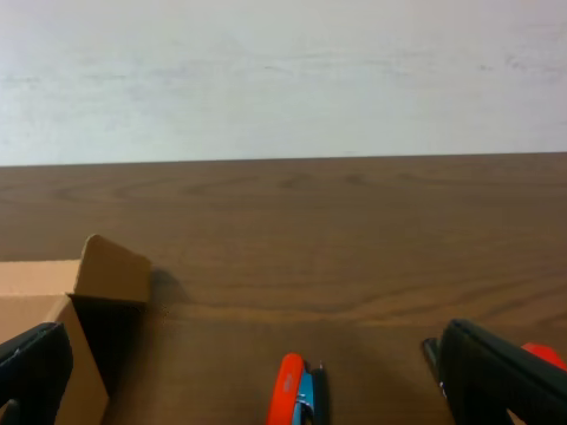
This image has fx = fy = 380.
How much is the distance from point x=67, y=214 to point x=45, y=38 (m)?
0.251 meters
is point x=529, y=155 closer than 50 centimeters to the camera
no
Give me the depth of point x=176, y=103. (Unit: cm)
54.2 centimeters
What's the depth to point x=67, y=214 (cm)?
47.9 centimeters
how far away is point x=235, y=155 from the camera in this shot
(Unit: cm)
58.1 centimeters
